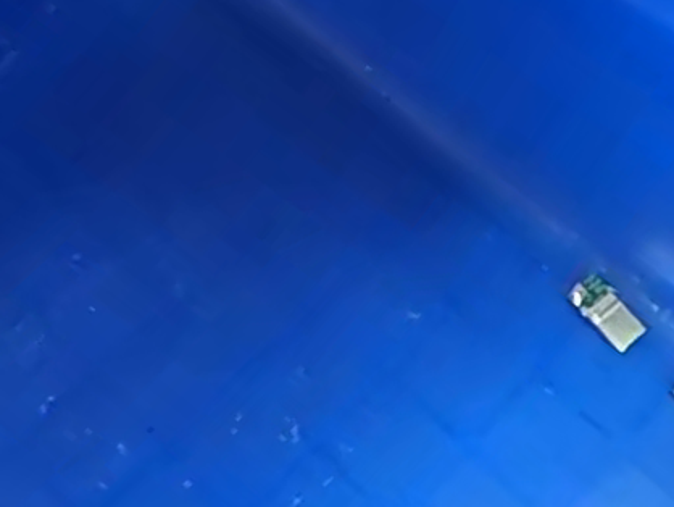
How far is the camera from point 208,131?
0.221 m

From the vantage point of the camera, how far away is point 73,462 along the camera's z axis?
188mm

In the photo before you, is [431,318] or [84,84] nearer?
[431,318]

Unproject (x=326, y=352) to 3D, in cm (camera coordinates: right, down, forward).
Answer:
(-0.2, 1.9, 19.6)

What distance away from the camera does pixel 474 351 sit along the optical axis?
195 mm

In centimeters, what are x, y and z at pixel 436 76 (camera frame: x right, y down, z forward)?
(2.2, -3.9, 21.0)

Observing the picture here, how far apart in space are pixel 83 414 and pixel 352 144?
0.079 meters

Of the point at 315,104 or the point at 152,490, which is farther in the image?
the point at 315,104

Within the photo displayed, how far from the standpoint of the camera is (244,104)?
0.726ft

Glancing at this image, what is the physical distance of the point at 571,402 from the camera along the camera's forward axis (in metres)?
0.190

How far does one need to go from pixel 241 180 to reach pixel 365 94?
3.4 centimetres

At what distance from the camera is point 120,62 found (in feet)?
0.750

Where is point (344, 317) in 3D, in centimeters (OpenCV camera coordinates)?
(0.2, 1.3, 20.0)

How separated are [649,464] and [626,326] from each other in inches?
1.04

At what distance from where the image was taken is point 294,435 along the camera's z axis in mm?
187

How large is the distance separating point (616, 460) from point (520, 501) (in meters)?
0.020

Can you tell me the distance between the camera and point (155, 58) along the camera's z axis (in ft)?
0.749

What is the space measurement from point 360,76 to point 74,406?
0.301 ft

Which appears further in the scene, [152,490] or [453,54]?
[453,54]

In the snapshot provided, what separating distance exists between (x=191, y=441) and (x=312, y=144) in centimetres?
6.9

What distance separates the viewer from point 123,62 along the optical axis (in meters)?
0.228
